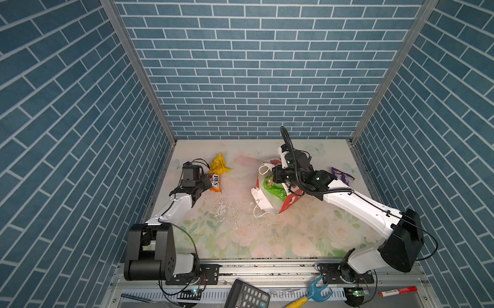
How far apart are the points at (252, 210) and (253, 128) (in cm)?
52.9
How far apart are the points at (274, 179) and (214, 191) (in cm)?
36.9
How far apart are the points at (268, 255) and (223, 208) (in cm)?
30.5
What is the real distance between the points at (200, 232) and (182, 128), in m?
0.679
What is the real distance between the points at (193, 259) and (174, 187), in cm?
47.6
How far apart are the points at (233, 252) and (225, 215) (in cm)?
17.3
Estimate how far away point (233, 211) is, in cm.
93.2
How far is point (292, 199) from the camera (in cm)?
81.8
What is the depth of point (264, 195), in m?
0.896
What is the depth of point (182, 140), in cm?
127.3
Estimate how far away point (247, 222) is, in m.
0.897
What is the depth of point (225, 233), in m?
0.864
